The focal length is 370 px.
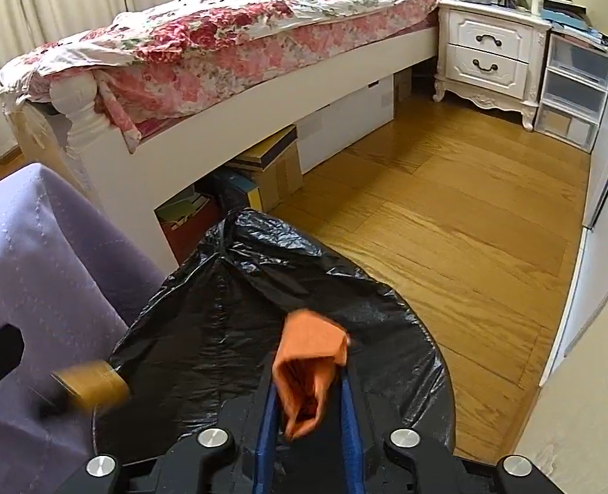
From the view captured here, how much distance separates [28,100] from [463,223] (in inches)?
50.44

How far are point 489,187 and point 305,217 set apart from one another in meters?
0.643

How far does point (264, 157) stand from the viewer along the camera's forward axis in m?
0.986

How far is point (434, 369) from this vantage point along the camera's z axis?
0.758ft

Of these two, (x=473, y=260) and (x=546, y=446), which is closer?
(x=546, y=446)

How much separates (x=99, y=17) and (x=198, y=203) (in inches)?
95.30

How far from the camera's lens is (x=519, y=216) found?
1.017m

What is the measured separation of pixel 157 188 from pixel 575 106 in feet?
5.624

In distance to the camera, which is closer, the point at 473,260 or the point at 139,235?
the point at 139,235

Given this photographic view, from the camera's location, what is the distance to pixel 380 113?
1.446 metres

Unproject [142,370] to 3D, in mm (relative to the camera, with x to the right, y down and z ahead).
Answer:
(-137, 101, 274)

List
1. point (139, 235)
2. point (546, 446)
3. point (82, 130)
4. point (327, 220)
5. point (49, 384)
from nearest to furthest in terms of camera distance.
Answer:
point (49, 384) < point (546, 446) < point (82, 130) < point (139, 235) < point (327, 220)

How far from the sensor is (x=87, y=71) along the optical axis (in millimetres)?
510

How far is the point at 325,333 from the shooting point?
11.3 cm

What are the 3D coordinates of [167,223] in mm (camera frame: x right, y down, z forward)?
(-372, -70, 954)

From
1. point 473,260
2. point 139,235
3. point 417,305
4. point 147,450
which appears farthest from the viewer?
point 473,260

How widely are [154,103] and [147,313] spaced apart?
547 mm

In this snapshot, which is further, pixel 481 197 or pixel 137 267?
pixel 481 197

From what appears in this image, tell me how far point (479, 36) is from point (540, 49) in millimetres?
288

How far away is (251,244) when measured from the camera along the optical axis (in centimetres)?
32.8

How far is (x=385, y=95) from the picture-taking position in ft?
4.636

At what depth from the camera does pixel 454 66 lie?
1.495 metres

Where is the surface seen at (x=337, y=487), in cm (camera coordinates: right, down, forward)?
(2.4, 17.5, 22.5)
